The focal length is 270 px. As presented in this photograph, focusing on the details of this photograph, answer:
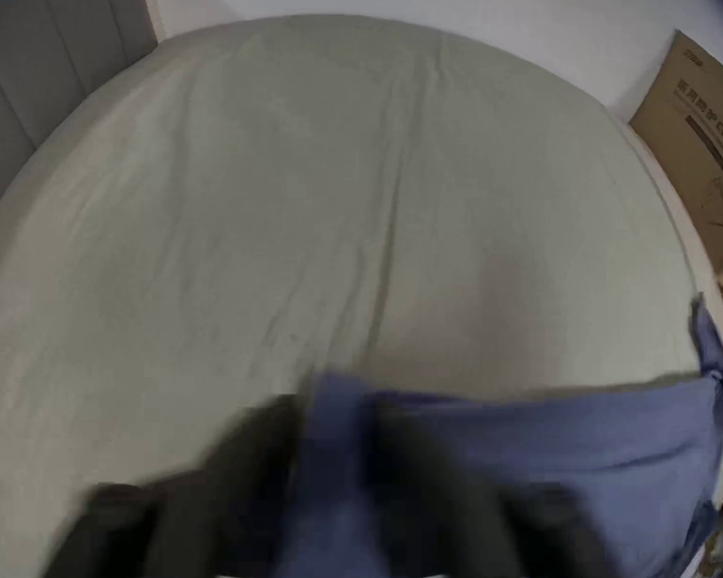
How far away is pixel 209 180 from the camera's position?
152mm

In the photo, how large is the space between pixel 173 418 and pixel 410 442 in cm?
10.2

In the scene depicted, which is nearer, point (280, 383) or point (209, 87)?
point (280, 383)

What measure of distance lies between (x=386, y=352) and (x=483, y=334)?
0.170 ft

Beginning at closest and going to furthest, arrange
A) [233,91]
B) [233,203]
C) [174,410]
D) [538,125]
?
[174,410], [233,203], [233,91], [538,125]

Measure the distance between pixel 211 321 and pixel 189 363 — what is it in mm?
23

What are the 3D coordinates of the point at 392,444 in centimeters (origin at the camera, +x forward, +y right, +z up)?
(7.5, 1.0, -4.7)

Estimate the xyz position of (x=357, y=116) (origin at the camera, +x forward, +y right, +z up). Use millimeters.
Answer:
(197, 0, 142)

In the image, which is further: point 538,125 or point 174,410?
point 538,125

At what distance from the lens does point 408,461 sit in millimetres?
66

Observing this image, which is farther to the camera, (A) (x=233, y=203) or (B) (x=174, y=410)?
(A) (x=233, y=203)

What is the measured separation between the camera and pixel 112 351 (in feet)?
0.328

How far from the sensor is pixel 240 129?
178mm

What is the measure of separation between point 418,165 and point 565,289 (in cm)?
13.0

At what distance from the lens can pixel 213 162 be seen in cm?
15.9

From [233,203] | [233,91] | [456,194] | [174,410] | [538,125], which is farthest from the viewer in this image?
[538,125]

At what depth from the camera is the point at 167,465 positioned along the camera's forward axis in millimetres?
85

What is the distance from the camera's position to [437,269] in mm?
142

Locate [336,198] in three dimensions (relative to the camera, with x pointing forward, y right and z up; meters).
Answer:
(0.154, -0.014, 0.053)

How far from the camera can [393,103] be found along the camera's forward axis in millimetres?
214

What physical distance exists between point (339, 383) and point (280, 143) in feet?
0.540

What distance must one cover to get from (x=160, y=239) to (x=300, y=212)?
0.284ft

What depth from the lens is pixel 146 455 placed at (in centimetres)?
8.4
